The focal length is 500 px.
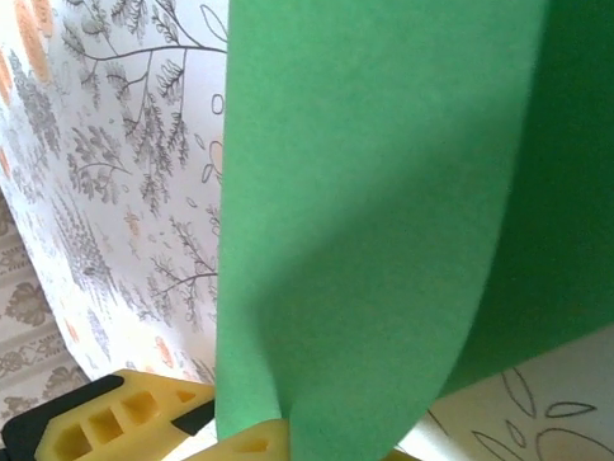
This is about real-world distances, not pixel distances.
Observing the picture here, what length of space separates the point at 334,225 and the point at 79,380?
2.672 ft

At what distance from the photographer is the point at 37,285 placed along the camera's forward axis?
0.713 meters

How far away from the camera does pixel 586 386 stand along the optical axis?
0.063m

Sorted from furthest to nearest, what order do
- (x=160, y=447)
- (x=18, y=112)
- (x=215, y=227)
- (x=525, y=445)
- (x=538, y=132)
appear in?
(x=18, y=112) > (x=160, y=447) > (x=215, y=227) > (x=525, y=445) > (x=538, y=132)

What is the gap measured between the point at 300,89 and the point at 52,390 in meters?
0.816

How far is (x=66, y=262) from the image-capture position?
397mm

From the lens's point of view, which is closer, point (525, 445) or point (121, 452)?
point (525, 445)

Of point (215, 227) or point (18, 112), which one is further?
point (18, 112)

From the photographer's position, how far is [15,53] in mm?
273

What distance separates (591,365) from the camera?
2.43 inches

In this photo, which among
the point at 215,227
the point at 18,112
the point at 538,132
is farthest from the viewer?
the point at 18,112

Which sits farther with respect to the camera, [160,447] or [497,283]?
[160,447]

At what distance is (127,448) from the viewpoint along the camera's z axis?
151 millimetres

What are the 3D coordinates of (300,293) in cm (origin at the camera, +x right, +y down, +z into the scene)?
(-0.1, 0.9, 7.3)

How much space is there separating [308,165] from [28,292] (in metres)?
0.769

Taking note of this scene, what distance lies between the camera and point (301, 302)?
0.241ft

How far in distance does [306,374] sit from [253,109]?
4.0 cm

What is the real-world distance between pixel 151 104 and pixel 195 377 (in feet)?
0.389

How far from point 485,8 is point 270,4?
0.028m

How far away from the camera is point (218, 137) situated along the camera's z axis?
0.118m

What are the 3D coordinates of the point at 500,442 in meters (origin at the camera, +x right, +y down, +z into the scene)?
(0.031, 0.034, 0.078)

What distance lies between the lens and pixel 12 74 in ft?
0.989

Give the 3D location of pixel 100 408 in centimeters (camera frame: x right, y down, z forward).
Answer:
(-6.8, 5.8, 15.6)
